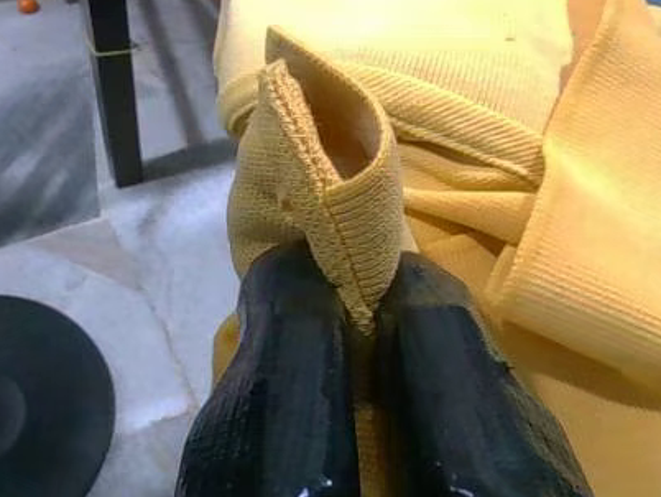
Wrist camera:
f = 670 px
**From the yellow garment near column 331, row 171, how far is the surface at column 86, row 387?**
76.2cm.

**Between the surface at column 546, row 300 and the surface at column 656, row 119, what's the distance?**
5.1cm.

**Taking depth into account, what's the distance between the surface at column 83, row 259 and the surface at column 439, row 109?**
83.5cm.

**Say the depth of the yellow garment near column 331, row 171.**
7.6cm.

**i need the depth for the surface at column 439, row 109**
11.0cm.

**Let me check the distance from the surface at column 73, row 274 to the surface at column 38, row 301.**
6.4cm.

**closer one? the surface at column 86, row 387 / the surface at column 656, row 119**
The surface at column 656, row 119.

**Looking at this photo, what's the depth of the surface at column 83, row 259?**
87.0cm.

